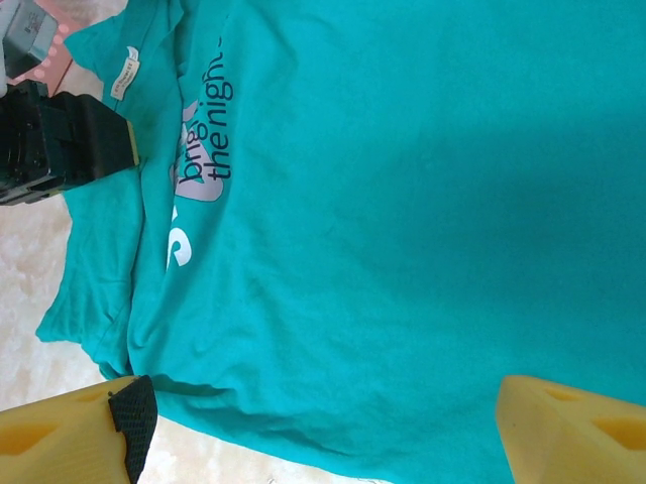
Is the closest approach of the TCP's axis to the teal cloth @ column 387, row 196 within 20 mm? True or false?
False
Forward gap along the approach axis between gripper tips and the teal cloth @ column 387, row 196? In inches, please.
Something like 5.8 in.
